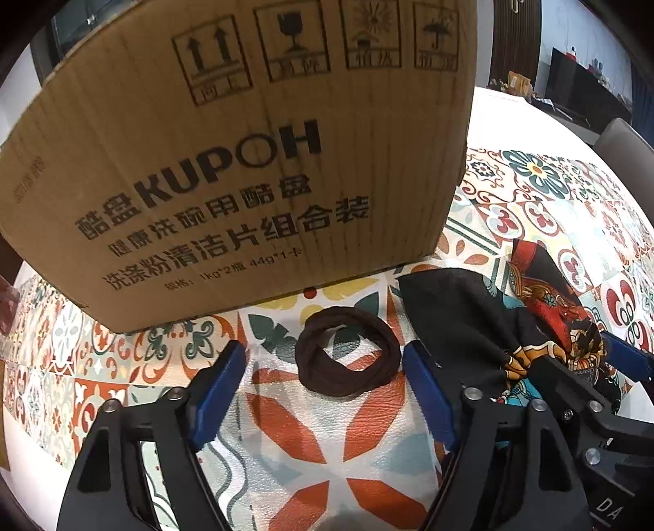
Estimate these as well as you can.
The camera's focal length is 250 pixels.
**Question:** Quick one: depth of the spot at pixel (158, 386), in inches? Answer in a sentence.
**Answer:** Its depth is about 4.9 inches.

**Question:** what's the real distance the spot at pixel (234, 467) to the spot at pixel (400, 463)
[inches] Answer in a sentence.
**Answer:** I get 3.3 inches.

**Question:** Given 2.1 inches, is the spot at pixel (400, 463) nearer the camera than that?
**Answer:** no

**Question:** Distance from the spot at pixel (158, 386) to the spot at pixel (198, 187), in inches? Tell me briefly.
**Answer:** Approximately 5.1 inches.

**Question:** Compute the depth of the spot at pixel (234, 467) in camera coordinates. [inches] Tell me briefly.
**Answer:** 3.8 inches, roughly.

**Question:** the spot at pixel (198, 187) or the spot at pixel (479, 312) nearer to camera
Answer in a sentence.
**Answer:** It looks like the spot at pixel (198, 187) is nearer.

